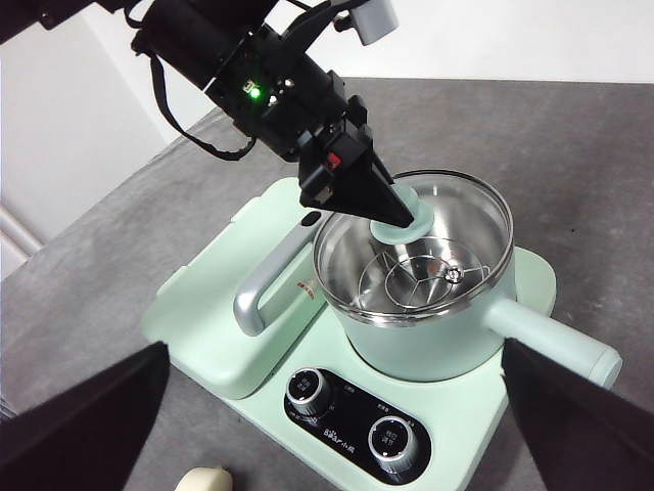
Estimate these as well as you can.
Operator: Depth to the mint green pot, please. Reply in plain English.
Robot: From where the picture was taken, the mint green pot is about 32.6 centimeters away.
